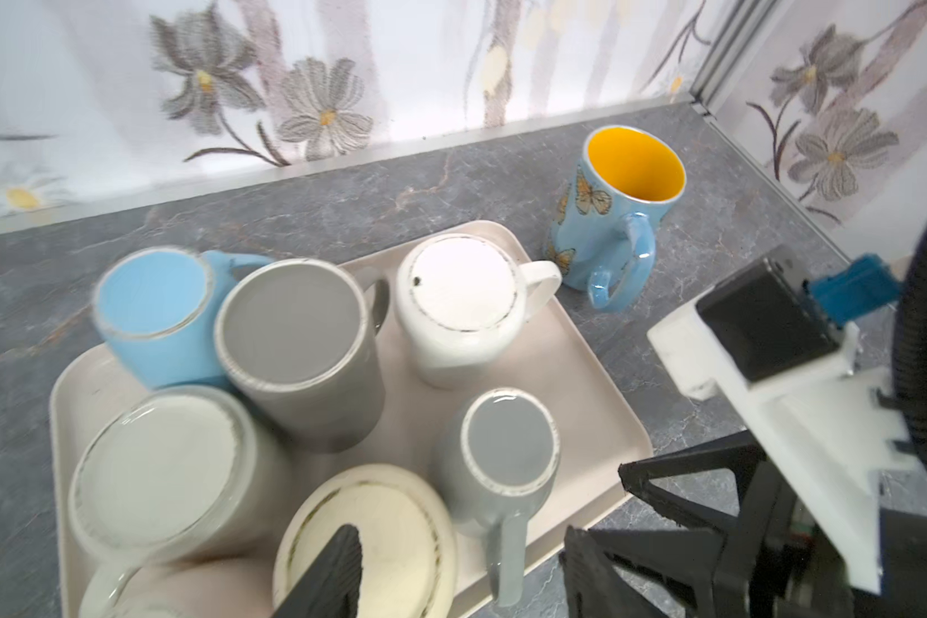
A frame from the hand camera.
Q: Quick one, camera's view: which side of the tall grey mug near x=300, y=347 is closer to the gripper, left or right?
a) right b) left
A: a
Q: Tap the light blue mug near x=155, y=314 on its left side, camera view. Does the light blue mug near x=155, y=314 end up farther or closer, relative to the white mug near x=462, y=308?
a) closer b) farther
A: a
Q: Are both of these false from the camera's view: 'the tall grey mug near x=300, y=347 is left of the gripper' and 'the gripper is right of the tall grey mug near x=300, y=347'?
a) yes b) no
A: b
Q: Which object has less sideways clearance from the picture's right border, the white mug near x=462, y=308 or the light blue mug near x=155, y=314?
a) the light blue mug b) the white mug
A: b
